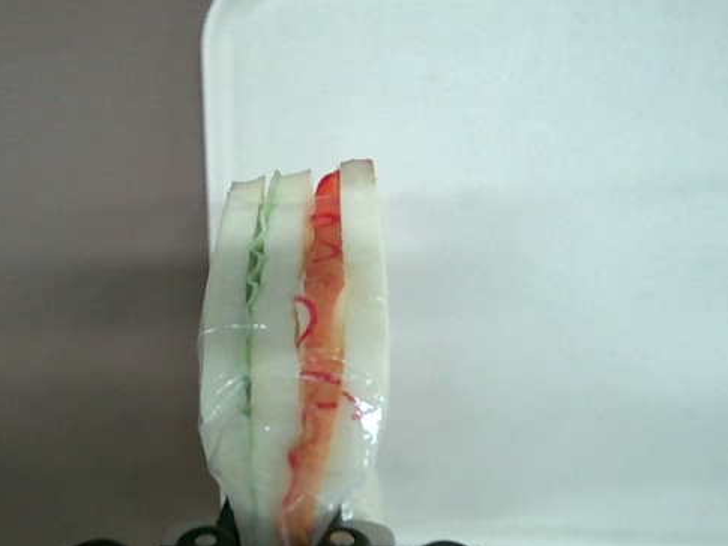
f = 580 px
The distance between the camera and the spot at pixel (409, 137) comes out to 24.9 cm.
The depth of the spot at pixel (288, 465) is 12.3 cm.
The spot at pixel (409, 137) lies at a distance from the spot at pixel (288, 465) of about 16.3 cm.
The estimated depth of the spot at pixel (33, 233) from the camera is 26.0 cm.
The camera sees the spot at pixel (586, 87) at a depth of 24.5 cm.
